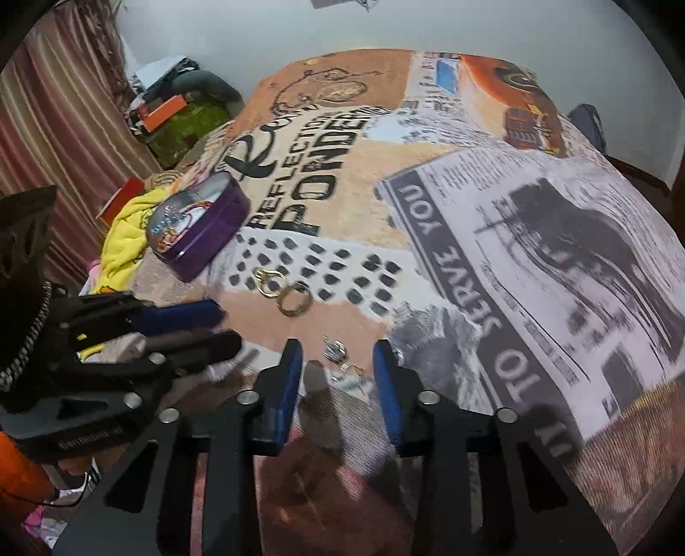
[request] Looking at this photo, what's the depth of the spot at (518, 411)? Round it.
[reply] 3 inches
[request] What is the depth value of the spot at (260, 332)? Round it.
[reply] 6 inches
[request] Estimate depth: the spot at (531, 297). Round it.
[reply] 4 inches
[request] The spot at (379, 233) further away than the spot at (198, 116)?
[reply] nope
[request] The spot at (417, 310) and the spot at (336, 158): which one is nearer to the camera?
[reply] the spot at (417, 310)
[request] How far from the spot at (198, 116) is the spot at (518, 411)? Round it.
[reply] 73 inches
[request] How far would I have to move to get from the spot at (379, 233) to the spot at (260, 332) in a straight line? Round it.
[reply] 4 inches
